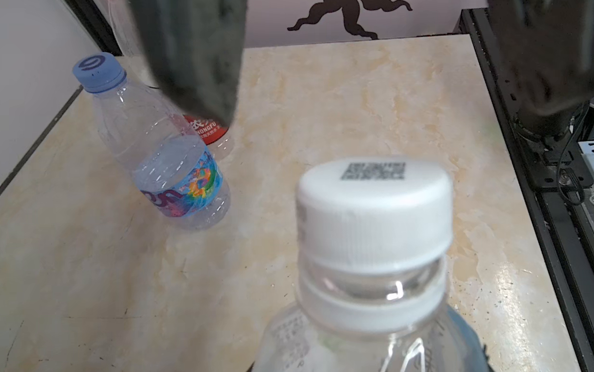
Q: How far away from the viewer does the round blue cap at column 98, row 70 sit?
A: Roughly 29.3 cm from the viewpoint.
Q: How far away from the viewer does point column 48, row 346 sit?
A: Roughly 38.3 cm from the viewpoint.
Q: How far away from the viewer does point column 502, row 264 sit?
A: Roughly 30.1 cm from the viewpoint.
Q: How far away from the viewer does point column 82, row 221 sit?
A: Roughly 47.9 cm from the viewpoint.
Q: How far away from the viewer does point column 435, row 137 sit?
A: Roughly 42.1 cm from the viewpoint.
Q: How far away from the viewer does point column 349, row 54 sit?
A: Roughly 57.6 cm from the viewpoint.
